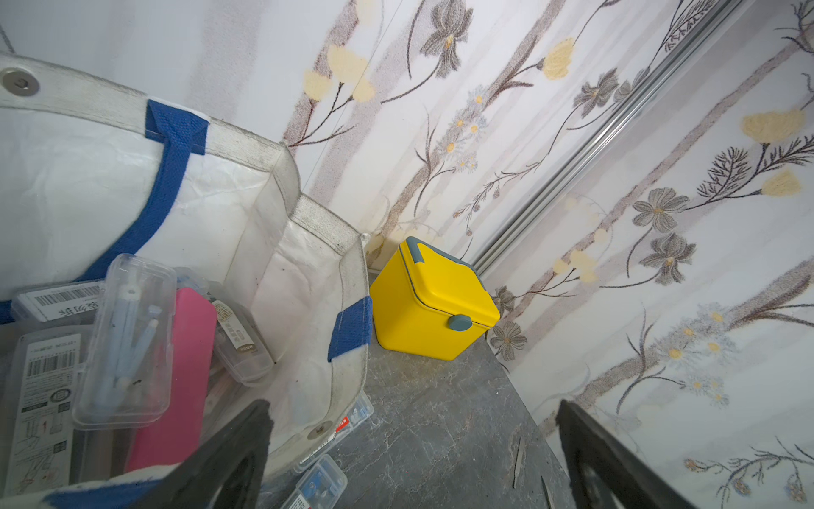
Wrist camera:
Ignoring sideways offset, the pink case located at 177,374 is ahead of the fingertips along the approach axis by 10.3 cm.
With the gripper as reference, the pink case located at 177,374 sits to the left.
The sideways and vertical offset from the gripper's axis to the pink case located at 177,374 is 19.4 cm to the left and 10.1 cm down.
